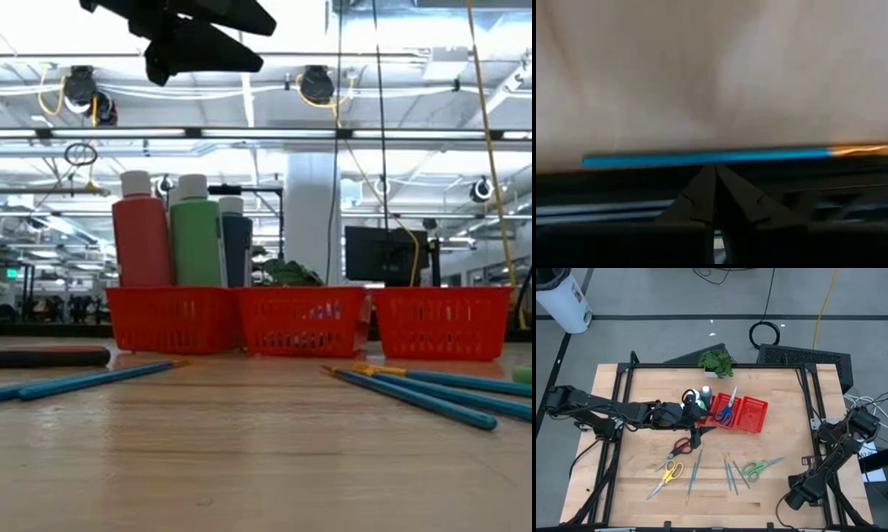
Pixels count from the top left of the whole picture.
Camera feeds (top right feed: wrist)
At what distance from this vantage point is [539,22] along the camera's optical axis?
0.071m

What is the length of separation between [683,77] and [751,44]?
2.9 cm

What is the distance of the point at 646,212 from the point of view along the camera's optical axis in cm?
12.9

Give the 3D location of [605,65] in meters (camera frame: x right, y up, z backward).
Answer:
(-0.040, 0.025, -0.087)

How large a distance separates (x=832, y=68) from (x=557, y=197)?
5.92 inches

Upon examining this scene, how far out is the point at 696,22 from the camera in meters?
0.080

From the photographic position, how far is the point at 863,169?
5.93 inches

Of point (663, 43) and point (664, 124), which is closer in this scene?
point (663, 43)

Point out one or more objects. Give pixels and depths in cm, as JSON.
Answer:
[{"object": "blue brush", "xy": [704, 157], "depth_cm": 13.6}]

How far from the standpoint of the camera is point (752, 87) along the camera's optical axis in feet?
0.347

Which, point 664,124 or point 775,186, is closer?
point 664,124

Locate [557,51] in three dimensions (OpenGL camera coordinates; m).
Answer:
(-0.055, 0.029, -0.079)

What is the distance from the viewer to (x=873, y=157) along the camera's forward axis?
15.6 cm

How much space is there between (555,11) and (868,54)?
0.116 m

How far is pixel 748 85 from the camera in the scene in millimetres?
105

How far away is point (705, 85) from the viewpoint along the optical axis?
10.1 cm

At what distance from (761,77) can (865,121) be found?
73mm

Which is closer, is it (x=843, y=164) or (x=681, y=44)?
(x=681, y=44)
